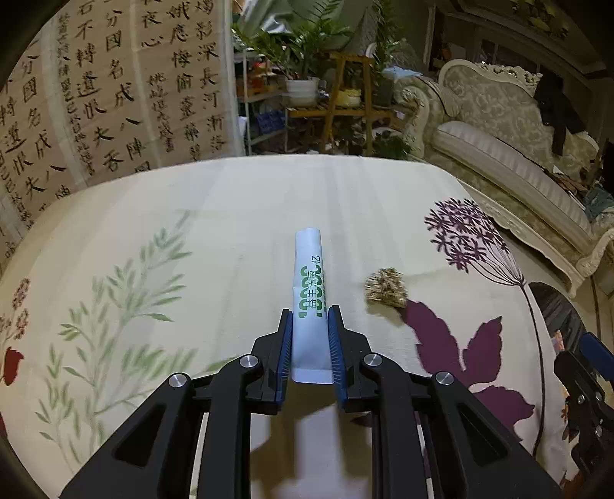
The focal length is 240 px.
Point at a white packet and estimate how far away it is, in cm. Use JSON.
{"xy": [310, 326], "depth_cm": 11.2}
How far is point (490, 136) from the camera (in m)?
1.055
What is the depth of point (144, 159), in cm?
61.4
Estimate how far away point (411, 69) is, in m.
2.221
